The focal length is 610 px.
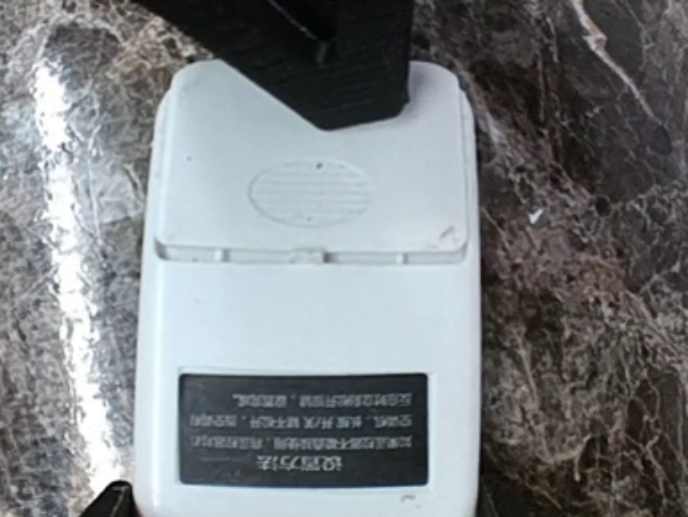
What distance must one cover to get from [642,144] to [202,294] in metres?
0.090

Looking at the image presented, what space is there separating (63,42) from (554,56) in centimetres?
10.3

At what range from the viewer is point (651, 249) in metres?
0.110

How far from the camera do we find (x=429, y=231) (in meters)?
0.093

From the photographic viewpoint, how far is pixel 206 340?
89 millimetres

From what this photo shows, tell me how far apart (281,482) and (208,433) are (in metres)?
0.013

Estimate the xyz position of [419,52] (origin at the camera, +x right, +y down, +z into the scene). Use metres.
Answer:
(0.015, -0.040, 0.115)

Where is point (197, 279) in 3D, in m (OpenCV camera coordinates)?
(-0.022, 0.003, 0.091)

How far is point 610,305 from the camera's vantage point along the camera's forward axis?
0.109 meters

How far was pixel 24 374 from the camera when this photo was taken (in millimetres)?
104

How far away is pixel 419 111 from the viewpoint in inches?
3.84

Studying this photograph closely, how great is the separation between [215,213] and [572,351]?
68 mm

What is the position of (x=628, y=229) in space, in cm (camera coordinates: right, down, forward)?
(5.5, -0.5, 11.1)

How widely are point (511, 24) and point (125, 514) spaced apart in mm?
115

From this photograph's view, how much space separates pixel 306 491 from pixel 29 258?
0.224 ft

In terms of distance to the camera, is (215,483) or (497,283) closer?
(215,483)

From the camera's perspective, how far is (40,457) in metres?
0.102

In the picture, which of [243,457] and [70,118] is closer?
[243,457]

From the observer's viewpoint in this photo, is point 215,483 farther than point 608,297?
No

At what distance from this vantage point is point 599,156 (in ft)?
0.370

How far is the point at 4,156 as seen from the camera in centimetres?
11.1
